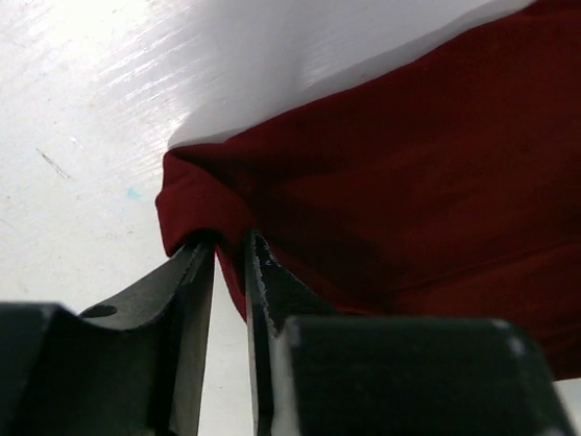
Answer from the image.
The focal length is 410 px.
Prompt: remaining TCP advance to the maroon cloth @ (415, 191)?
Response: About 2.5 cm along the axis.

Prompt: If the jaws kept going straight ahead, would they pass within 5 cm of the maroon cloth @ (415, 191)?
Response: No

